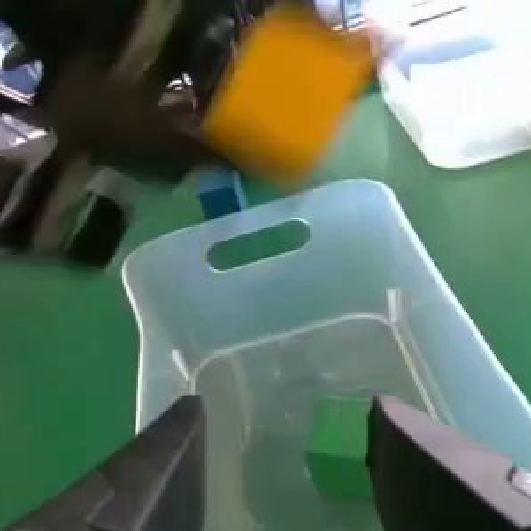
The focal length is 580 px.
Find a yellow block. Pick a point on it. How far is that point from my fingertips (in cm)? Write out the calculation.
Where the fingertips would meet: pixel (297, 420), depth ≈ 10.9 cm
Yellow block: pixel (292, 82), depth ≈ 13.7 cm
Forward = object depth − fingertip depth = 13.7 − 10.9 = 2.8 cm
Right of the fingertips ≈ 0.2 cm
Down from the fingertips ≈ -7.5 cm
Straight-line distance = √(forward² + right² + down²) = √(2.8² + 0.2² + (-7.5)²) = 8.0 cm
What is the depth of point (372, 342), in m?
0.316
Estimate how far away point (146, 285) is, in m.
0.300
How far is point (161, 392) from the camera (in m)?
0.280
